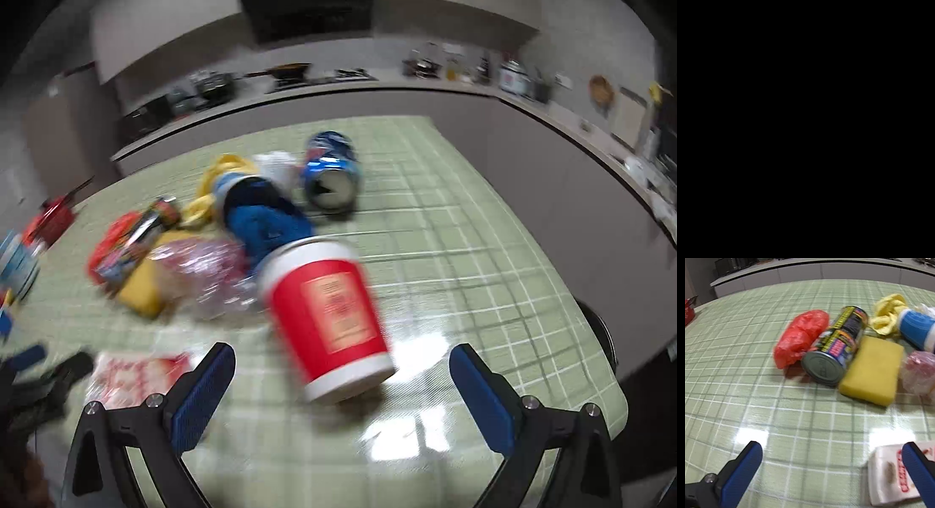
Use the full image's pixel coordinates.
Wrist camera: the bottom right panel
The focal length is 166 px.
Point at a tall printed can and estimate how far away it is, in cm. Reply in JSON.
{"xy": [835, 346], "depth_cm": 18.5}
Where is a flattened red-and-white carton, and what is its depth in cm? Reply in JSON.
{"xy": [888, 474], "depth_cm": 11.8}
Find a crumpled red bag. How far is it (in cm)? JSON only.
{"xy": [799, 338], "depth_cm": 20.1}
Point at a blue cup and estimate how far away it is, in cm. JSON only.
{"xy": [922, 328], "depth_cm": 20.5}
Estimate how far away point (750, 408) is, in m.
0.199
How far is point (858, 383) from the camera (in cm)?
18.7
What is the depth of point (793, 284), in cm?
47.0
